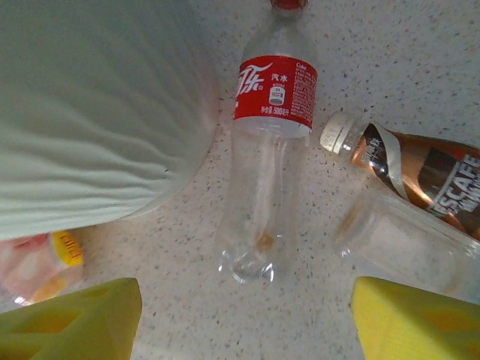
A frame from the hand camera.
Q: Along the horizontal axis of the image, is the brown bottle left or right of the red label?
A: right
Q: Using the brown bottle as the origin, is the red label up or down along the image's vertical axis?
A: up
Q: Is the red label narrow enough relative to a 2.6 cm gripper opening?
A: Nope.
